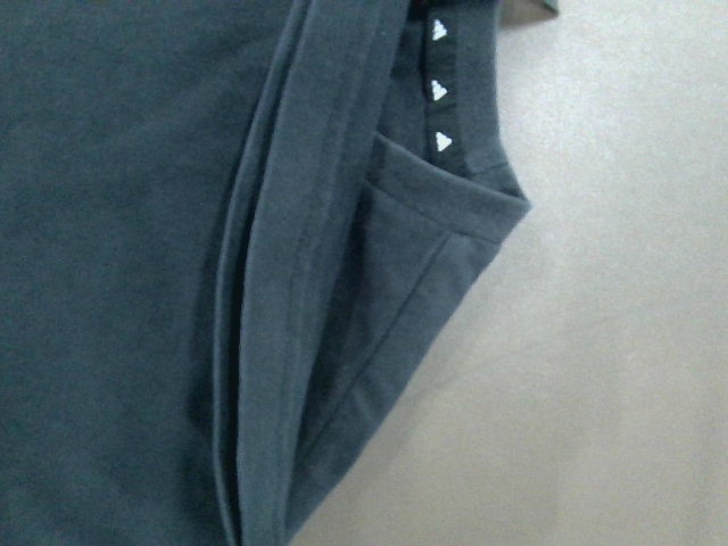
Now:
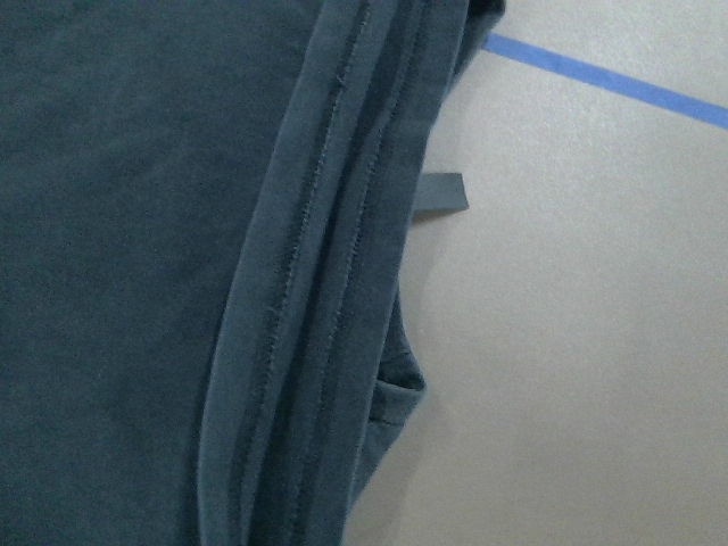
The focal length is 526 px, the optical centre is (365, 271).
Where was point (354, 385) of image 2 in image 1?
[447, 187]
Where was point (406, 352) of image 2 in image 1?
[503, 162]
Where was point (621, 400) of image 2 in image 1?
out of view
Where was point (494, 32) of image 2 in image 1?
out of view
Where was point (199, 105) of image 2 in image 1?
out of view
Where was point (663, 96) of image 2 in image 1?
out of view
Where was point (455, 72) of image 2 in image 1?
out of view
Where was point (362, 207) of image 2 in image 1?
out of view
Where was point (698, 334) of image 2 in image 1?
out of view
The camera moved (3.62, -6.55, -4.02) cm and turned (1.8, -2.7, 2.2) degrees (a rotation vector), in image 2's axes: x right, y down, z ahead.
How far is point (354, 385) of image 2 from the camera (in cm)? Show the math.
Match in image 1: (447, 187)
Lens distortion: small
With the camera's turn undone = (447, 187) rotated by (-1.8, 2.7, -2.2) degrees = (469, 200)
Shift in y = 200 - 385 = -185 px
Pixels from centre = 200 - 271 = -71 px
Depth = (focal length × move down - pixels from centre × move ahead) / shift = (526 × (-6.55) - (-71) × (-4.02)) / (-185) = (-3445.3 - 285.42) / (-185) = -3730.72 / (-185) = 20.2 cm
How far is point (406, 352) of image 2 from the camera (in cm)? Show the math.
Match in image 1: (503, 162)
Lens distortion: small
With the camera's turn undone = (503, 162) rotated by (-1.8, 2.7, -2.2) degrees = (525, 172)
Shift in y = 172 - 352 = -180 px
Pixels from centre = 172 - 271 = -99 px
Depth = (focal length × move down - pixels from centre × move ahead) / shift = (526 × (-6.55) - (-99) × (-4.02)) / (-180) = (-3445.3 - 397.98) / (-180) = -3843.28 / (-180) = 21.4 cm
